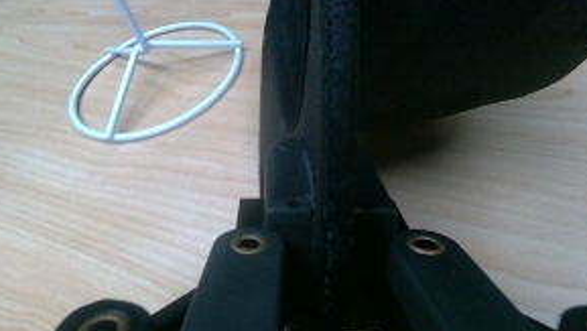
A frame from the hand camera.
Let me check the distance from the spot at pixel (220, 3) to the point seen at (325, 116). (in cm)

35.9

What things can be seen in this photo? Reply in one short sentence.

A black gripper, a dark object between its jaws, and a round wire stand on a wood-grain surface are in view.

What's the distance to the point seen at (325, 116) from the camera position (cm)?

6.7

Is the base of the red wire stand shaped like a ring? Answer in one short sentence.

The base is a ring, but the wire stand is white, not red.

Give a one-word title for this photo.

Gripping

What's the straight distance from the spot at pixel (114, 90) over to the spot at pixel (419, 135) (cm)?

22.8

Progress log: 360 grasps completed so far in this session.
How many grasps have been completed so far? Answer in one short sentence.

So far, 360 grasps have been completed.

